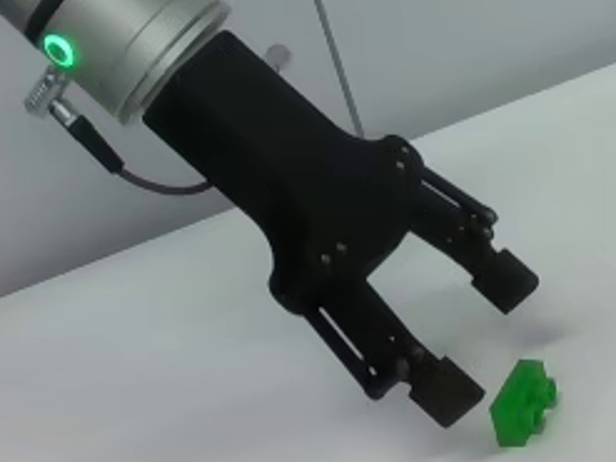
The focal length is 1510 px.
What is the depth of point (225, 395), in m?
0.624
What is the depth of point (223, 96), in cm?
51.5
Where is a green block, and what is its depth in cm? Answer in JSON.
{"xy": [524, 400], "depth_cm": 52.6}
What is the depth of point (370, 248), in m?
0.512
